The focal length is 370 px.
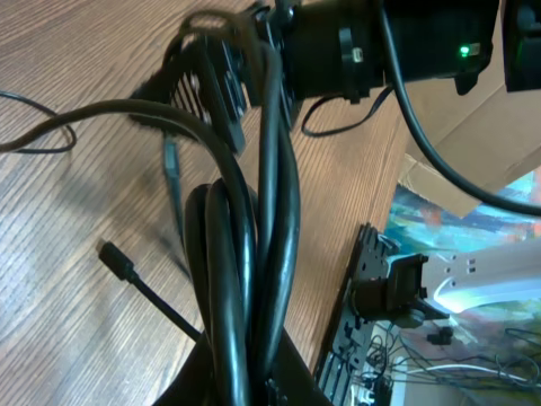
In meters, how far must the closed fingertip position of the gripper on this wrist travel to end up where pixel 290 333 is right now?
0.468

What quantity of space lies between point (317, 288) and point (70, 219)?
0.375 m

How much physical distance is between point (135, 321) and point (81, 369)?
71 mm

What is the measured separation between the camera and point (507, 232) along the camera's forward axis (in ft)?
3.781

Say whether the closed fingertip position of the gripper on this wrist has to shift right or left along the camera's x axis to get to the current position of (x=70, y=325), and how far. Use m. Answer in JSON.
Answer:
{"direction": "left", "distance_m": 0.207}

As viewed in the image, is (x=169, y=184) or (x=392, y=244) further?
(x=392, y=244)

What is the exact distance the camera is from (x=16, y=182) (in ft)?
1.267

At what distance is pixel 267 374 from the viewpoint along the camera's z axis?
0.071 metres

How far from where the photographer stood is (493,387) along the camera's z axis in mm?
1646

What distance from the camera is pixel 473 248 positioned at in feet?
4.094

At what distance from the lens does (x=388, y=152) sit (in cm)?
83.7

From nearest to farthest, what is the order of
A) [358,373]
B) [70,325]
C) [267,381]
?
[267,381]
[70,325]
[358,373]

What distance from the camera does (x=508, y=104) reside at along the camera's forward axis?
0.860 m

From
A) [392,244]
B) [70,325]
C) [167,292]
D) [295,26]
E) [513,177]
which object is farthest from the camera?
[513,177]

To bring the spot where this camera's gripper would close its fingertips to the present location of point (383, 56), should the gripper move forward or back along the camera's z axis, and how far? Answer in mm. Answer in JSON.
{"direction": "forward", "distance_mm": 116}

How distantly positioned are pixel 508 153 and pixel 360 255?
1.937ft

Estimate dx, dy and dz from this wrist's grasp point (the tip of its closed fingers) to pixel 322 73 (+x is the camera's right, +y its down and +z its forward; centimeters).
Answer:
(3.7, -11.1, 12.6)

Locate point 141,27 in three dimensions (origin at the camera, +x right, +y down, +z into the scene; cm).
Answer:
(-19.7, -26.7, 54.7)

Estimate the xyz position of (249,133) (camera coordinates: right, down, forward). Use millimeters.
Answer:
(-36, -115, 607)

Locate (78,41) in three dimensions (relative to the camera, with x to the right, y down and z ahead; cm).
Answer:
(-26.0, -21.9, 47.9)

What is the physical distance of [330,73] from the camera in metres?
0.221

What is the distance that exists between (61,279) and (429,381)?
192.5cm

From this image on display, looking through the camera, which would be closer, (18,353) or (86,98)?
(18,353)

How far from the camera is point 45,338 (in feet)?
1.182

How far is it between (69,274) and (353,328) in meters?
0.410

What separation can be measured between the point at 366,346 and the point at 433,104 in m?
0.641

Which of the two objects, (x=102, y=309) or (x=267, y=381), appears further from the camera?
(x=102, y=309)
